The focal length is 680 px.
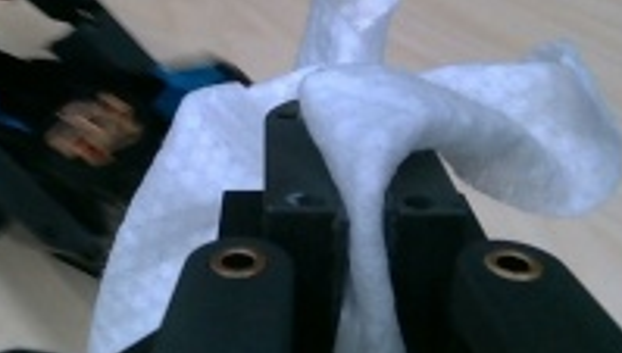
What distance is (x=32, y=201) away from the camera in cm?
14.8

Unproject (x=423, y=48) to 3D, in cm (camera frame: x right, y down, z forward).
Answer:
(4.4, -5.0, 26.5)

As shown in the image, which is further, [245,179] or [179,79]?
[179,79]

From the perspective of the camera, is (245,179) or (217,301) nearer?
(217,301)

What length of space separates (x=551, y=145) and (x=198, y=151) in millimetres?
52

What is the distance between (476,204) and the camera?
21.7cm

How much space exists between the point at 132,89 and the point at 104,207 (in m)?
0.03

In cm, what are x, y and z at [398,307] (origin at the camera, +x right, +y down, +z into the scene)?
(1.0, 1.4, 7.9)

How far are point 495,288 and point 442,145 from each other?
1.19 inches

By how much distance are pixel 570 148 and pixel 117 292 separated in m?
0.07

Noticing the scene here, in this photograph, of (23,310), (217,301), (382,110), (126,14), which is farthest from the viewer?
(126,14)

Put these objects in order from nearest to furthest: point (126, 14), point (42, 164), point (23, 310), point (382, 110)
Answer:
point (382, 110)
point (42, 164)
point (23, 310)
point (126, 14)

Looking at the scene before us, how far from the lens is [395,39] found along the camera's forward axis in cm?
26.9

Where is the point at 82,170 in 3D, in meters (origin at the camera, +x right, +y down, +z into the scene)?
(-0.053, -0.001, 0.156)

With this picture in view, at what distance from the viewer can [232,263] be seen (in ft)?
0.23

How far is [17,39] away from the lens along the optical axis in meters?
0.28

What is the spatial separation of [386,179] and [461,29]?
0.20 m

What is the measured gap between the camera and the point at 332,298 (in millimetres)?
77

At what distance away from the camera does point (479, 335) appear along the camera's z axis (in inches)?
2.53

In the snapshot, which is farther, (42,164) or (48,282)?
(48,282)

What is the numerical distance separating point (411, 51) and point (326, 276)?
7.93 inches

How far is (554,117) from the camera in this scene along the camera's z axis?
0.335 ft

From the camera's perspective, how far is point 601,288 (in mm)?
199
